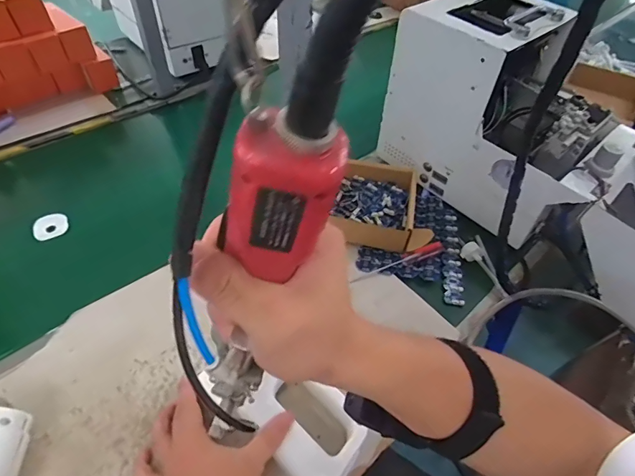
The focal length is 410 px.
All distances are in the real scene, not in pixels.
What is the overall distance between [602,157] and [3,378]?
766mm

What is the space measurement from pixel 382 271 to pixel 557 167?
10.98 inches

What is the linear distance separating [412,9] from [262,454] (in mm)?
561

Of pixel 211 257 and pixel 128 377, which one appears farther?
pixel 128 377

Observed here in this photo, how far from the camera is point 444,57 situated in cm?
54.2

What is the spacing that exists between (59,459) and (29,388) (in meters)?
0.091

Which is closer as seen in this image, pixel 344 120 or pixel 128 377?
pixel 128 377

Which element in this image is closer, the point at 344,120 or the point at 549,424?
the point at 549,424

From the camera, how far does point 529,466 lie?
29.9 cm

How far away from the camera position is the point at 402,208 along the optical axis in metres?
0.629

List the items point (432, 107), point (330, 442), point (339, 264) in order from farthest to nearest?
point (432, 107)
point (330, 442)
point (339, 264)

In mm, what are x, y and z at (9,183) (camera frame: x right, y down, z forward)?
(-602, -108, 836)

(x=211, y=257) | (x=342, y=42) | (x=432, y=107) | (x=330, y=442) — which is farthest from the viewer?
(x=432, y=107)

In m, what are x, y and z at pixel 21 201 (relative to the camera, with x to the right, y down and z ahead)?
(-0.582, -0.074, 0.840)

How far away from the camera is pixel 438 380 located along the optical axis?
26.8 cm

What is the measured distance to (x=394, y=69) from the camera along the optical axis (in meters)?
0.613

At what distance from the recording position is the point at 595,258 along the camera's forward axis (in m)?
0.529

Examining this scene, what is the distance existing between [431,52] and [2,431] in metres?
0.639

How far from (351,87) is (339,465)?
1.866 feet

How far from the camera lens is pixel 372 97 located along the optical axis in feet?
2.238

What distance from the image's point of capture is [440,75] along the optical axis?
561mm

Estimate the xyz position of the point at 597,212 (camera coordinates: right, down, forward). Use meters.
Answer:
(0.346, -0.032, 0.490)

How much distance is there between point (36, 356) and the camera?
0.497 m
